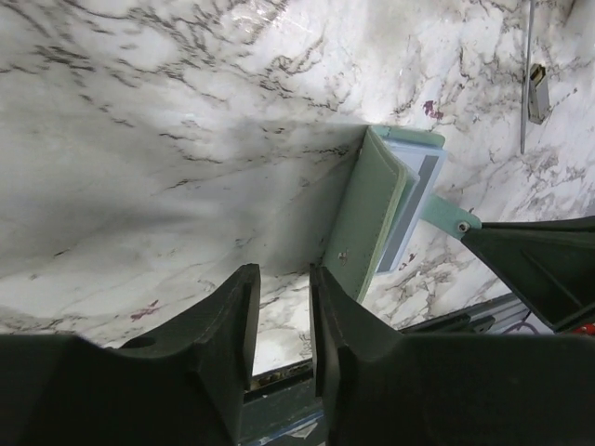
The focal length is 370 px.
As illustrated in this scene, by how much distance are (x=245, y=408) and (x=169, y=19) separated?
0.265m

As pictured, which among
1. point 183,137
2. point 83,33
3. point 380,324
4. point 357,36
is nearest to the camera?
point 380,324

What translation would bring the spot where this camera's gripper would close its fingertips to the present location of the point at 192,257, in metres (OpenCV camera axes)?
(-0.045, -0.004, 0.027)

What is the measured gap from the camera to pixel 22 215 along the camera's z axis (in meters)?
0.124

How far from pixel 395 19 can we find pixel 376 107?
1.67 inches

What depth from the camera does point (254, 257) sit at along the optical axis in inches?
7.94

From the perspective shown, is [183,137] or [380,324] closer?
[380,324]

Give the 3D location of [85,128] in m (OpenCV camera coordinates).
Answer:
(-0.073, -0.034, 0.122)

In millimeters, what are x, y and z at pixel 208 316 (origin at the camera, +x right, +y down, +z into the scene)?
(-23, 22, 89)

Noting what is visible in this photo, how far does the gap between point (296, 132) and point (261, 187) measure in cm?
3.1

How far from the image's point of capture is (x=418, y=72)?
0.206 metres

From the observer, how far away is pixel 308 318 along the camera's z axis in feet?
0.873

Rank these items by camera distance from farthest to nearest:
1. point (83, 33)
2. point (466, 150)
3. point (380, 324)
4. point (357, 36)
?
point (466, 150) → point (357, 36) → point (83, 33) → point (380, 324)

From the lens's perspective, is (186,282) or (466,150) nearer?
(186,282)

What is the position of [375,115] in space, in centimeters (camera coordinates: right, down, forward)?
(4.1, -6.2, 20.2)

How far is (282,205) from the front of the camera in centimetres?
19.5

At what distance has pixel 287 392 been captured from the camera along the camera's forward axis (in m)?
0.310

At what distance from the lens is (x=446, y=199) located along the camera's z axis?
30.0cm

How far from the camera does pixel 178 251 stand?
16.9cm

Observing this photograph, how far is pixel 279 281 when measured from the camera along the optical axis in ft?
0.739

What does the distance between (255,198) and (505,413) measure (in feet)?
0.524

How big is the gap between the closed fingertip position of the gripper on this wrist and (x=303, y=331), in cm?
13.6

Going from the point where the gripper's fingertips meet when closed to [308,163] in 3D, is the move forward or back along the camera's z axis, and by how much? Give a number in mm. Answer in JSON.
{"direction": "forward", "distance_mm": 41}

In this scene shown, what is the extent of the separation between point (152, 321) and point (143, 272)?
32 millimetres

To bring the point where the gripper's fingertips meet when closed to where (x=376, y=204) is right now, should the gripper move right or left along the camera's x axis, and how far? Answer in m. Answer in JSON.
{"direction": "right", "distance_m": 0.041}
